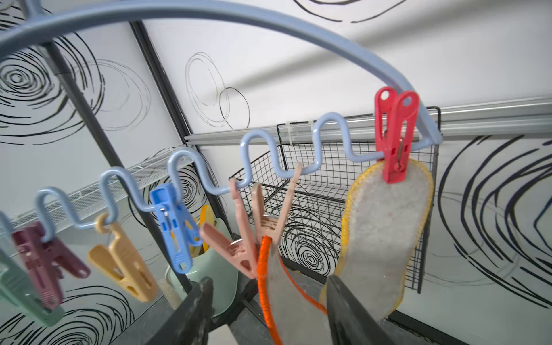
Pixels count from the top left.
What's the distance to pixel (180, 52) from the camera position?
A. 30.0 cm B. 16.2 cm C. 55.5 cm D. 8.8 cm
C

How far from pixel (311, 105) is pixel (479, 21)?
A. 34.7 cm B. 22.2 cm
B

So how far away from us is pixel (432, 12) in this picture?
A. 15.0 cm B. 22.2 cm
B

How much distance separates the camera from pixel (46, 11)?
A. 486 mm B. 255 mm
A

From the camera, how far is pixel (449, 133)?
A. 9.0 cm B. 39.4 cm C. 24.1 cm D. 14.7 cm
C

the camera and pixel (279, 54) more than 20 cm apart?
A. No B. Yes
B

